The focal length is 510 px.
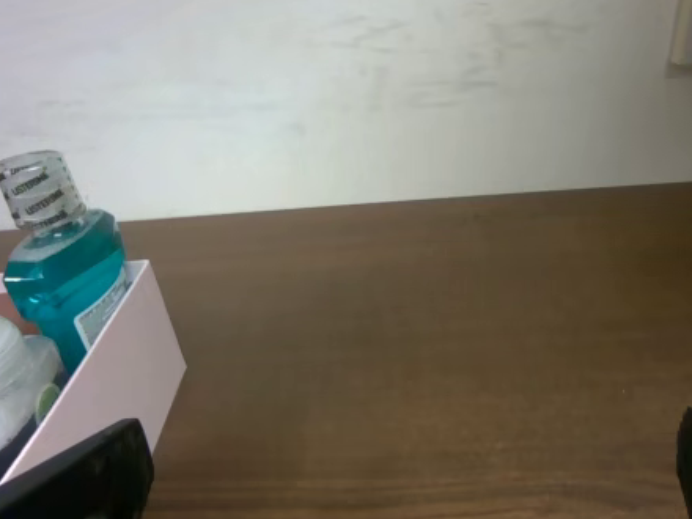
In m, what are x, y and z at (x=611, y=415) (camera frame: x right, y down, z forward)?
(0.163, 0.096, 0.298)

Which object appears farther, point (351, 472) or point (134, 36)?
point (134, 36)

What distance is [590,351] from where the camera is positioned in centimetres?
35.1

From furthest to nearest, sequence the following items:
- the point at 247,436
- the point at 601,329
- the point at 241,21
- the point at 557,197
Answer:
the point at 557,197 > the point at 241,21 > the point at 601,329 > the point at 247,436

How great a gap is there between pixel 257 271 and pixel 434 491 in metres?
0.294

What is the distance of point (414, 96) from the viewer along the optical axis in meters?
0.564

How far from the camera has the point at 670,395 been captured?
305 millimetres

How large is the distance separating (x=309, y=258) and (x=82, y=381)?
28.2 cm

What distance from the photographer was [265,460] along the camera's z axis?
30.6 cm

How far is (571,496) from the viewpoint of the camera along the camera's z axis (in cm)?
25.7

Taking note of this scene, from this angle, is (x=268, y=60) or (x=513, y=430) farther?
(x=268, y=60)

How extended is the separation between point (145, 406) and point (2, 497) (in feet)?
0.896

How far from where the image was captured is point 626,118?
1.826ft

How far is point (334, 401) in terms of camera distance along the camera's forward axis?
1.114 feet

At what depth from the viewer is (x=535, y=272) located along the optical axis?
1.470 ft

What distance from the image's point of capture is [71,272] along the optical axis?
0.301 meters

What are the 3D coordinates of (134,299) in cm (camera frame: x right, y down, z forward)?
(-12.7, 2.4, 32.2)

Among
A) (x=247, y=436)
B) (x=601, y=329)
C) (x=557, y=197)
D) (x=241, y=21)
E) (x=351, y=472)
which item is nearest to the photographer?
(x=351, y=472)

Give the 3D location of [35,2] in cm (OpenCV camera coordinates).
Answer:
(-31.6, -26.3, 54.9)

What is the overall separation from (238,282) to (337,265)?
0.095m

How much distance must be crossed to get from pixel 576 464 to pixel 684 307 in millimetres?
193

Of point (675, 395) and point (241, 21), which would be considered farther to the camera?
point (241, 21)

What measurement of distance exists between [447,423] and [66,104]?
1.787ft
